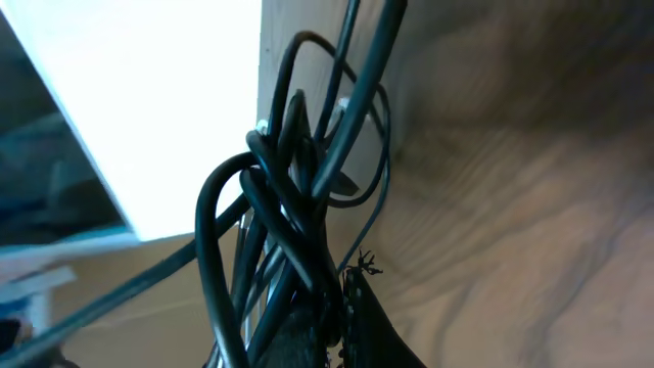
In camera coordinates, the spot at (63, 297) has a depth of 906 mm.
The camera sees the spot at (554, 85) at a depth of 126 mm.
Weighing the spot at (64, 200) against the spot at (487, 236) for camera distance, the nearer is the spot at (487, 236).
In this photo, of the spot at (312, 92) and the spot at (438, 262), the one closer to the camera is the spot at (438, 262).
